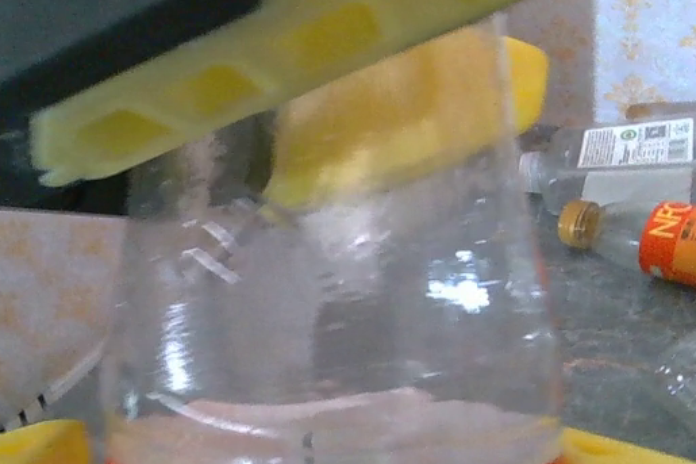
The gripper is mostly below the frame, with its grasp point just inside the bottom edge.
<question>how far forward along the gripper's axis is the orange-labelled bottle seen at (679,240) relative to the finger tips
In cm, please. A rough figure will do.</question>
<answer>27 centimeters.</answer>
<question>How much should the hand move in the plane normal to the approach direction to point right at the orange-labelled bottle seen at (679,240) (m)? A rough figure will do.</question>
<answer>Right 0.27 meters and down 0.09 meters.</answer>
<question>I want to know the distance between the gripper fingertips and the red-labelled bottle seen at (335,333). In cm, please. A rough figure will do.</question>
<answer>4 centimeters.</answer>
